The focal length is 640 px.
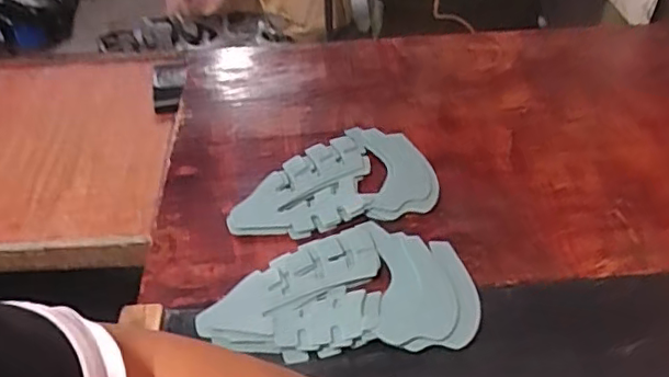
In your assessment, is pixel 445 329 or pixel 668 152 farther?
pixel 668 152

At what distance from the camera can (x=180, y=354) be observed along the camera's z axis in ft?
1.065

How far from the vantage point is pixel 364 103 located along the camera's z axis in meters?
0.728

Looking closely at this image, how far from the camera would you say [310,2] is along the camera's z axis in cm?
269.7

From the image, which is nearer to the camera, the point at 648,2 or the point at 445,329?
the point at 445,329

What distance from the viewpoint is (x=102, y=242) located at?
90.5cm

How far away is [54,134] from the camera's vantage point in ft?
3.444

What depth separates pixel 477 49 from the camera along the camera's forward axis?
2.639ft

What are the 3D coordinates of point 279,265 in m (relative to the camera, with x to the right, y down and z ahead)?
(-0.049, 0.068, 0.569)

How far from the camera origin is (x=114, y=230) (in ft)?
3.006

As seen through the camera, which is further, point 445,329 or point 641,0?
point 641,0

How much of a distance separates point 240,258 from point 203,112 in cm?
24.1

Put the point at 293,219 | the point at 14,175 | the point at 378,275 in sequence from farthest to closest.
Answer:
the point at 14,175 > the point at 293,219 > the point at 378,275

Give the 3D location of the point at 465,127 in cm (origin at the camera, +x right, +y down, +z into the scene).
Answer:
(14.5, -6.7, 71.2)

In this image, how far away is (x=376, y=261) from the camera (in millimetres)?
564

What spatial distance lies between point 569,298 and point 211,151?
0.384 m

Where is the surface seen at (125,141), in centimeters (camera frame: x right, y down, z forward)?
(-33.1, -7.4, 102.2)

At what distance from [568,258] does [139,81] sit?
897 mm

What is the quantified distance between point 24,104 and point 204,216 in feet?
2.148

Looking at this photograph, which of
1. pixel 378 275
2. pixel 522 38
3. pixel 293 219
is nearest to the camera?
pixel 378 275

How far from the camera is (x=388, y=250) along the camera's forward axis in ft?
1.882

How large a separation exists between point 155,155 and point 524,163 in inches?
22.26

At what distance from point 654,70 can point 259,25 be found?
1.537 metres
